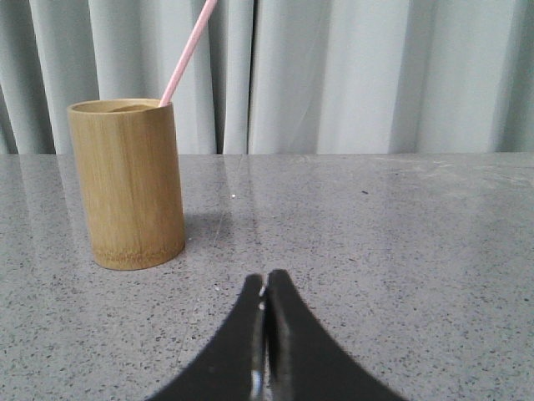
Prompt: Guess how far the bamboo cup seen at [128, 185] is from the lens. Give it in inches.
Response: 12.3in, roughly.

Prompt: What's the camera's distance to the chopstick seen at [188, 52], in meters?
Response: 0.327m.

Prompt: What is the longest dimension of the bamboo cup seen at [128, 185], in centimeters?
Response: Estimated 14.9cm.

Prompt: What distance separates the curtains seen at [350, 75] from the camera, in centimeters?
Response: Its depth is about 67.1cm.

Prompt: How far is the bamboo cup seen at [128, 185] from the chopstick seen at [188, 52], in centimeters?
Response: Somewhere around 11.5cm.

